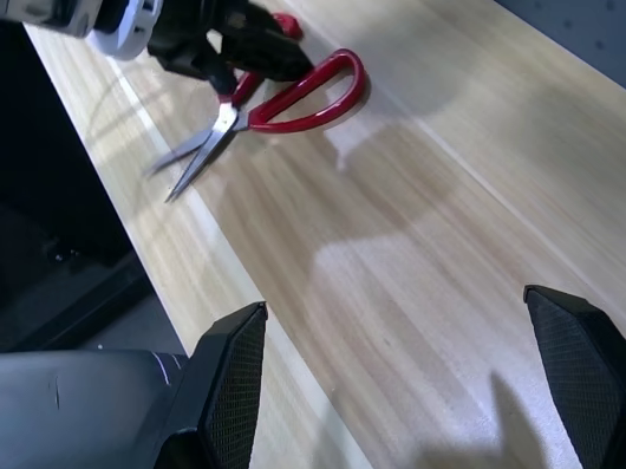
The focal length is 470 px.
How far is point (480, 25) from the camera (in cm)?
29.3
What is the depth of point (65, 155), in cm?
71.6
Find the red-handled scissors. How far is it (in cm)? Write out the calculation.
Pixel: (208, 142)
Edges: (152, 164), (361, 61)
Size in the image = √((361 − 152)² + (164 − 61)²) = 233 px
Physical size ≈ 15.7 cm
Depth = focal length × physical size / size in the image = 470 × 15.7 / 233 = 31.7 cm
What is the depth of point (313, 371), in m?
0.244
